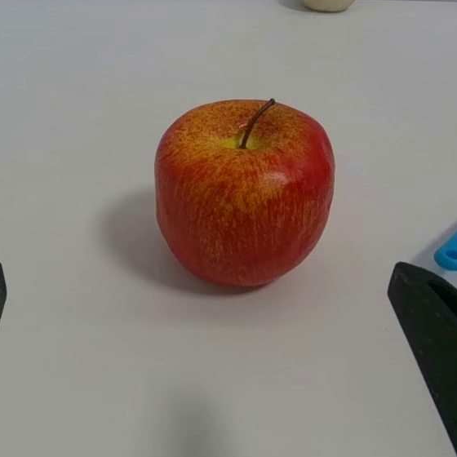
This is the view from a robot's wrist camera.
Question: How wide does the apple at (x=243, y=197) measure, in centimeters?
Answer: 7.2 centimeters

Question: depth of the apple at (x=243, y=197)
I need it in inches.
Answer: 7.8 inches

